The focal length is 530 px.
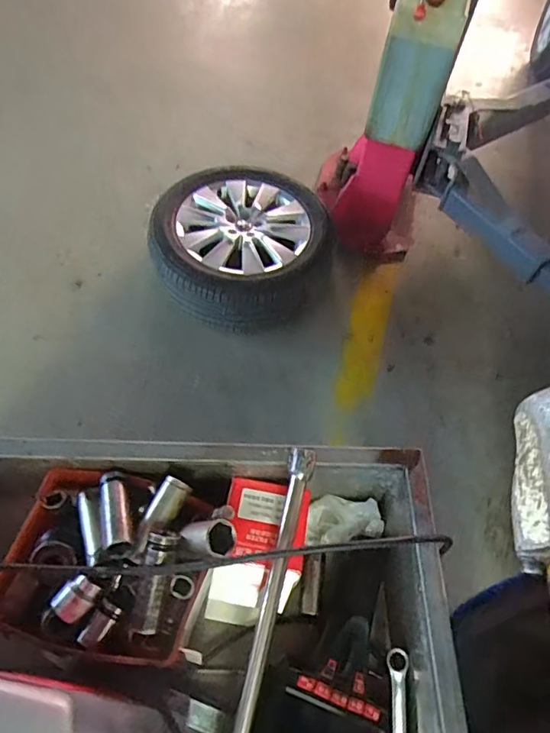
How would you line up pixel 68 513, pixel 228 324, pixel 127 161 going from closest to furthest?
1. pixel 68 513
2. pixel 228 324
3. pixel 127 161

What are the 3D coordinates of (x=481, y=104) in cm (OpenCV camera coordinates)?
(74.1, -93.8, 189.8)

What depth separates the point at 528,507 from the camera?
10.46 inches

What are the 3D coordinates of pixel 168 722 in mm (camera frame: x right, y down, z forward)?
(-88, 295, 439)

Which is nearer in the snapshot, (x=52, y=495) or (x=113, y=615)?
(x=113, y=615)

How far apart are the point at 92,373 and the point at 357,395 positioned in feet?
2.871

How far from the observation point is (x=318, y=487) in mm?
577

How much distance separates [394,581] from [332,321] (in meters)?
1.271

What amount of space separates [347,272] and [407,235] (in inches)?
18.61

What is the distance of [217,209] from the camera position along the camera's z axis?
5.823ft

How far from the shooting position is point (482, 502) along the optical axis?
4.843 feet

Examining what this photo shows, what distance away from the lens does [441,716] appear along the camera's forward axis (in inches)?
16.11

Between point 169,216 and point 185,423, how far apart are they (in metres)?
0.678

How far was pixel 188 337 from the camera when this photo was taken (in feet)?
6.009

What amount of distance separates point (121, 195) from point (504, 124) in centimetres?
157.0

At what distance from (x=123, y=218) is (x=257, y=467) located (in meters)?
1.848

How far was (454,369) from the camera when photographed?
5.708 feet

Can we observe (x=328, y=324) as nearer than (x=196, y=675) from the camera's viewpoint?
No

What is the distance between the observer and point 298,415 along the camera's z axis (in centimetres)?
180.7

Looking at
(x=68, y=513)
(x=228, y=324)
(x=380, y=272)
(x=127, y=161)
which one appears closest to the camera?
(x=68, y=513)

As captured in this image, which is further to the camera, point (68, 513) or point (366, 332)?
point (366, 332)

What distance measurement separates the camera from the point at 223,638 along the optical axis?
51.2 cm

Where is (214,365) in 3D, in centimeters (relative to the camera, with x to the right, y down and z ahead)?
(-20.6, -0.4, 179.5)
